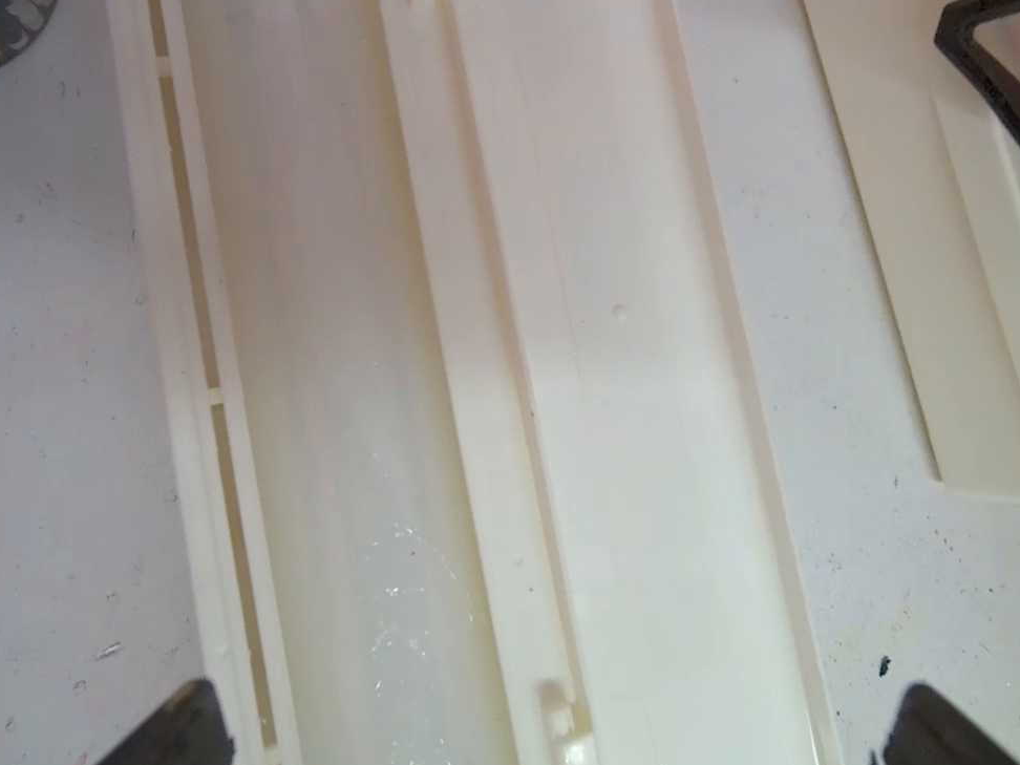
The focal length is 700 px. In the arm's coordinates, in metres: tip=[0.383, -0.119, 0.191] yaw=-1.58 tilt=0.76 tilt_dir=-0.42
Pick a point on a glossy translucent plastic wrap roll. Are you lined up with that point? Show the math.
Glossy translucent plastic wrap roll: pixel (300, 250)
Spot straight below the gripper: (414, 608)
Gap right in the picture: about -0.034 m
Gap up in the picture: about 0.089 m
Picture right, in the arm's axes = (cos(yaw), sin(yaw)) = (cos(-1.58), sin(-1.58)) = (-0.009, -1.000)
Picture up, in the arm's axes = (-sin(yaw), cos(yaw)) = (1.000, -0.009)
Move = gap right * picture right + gap up * picture up = -0.034 * (-0.009, -1.000) + 0.089 * (1.000, -0.009) = (0.089, 0.033) m
New position = tip + move = (0.383, -0.119) + (0.089, 0.033) = (0.472, -0.086) m
Length of the move = sqrt(0.089^2 + 0.033^2) = 0.095 m
Lined up (within 0.02 m)? 0.095 >= 0.02, so no
